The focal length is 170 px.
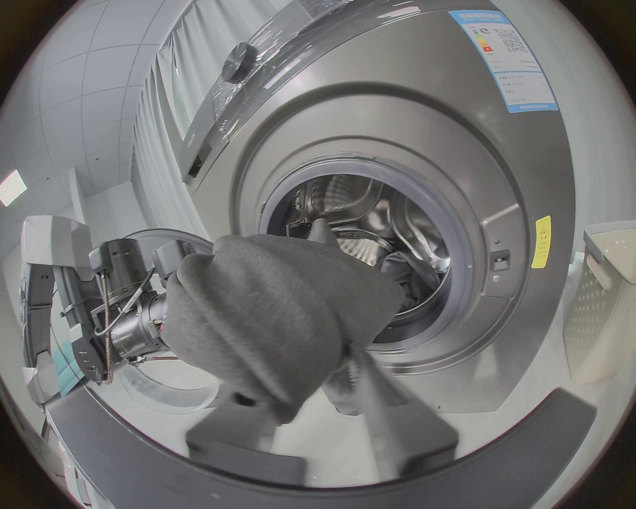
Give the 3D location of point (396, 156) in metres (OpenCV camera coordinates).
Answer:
(0.073, -0.093, 0.142)

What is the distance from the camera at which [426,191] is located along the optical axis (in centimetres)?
13.9

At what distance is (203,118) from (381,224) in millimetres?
463

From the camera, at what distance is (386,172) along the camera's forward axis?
0.489 feet

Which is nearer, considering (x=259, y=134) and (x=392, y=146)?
(x=392, y=146)

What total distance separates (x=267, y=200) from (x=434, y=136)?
216mm

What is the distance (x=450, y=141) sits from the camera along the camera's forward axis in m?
0.109

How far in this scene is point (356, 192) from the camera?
449 millimetres

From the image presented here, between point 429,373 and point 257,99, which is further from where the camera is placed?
point 429,373

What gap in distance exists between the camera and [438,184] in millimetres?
133

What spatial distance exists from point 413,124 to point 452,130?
3.5cm

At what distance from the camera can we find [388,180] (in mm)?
152

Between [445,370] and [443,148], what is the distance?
1.060 feet

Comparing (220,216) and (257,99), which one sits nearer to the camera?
(257,99)

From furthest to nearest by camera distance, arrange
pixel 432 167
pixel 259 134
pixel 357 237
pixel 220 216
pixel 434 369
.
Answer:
pixel 357 237 > pixel 220 216 > pixel 434 369 > pixel 259 134 > pixel 432 167

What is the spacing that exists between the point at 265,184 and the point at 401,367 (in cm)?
39.0

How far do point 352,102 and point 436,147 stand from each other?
8.8cm

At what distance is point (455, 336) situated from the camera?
0.614ft

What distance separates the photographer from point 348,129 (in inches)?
5.83

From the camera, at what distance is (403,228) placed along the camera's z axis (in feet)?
1.370

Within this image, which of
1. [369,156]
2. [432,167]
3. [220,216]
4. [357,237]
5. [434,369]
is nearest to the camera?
[432,167]

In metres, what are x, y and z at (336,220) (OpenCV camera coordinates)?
(0.056, -0.105, 0.529)

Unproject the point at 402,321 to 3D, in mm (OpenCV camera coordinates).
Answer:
(159, 127, 294)
